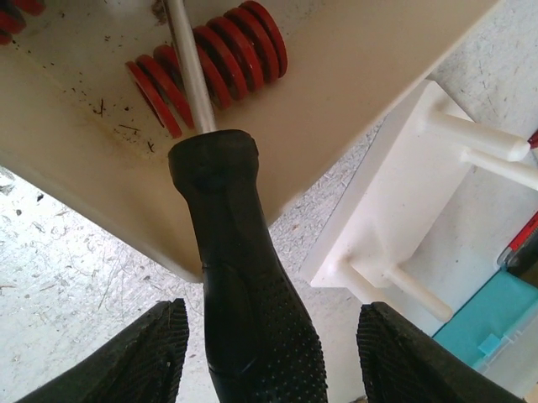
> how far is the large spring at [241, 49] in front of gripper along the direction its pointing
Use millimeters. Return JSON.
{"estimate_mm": 53}
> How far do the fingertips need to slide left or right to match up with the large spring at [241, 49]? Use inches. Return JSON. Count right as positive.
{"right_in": -0.5}
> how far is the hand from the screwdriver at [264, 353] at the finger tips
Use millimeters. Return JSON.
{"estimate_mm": 22}
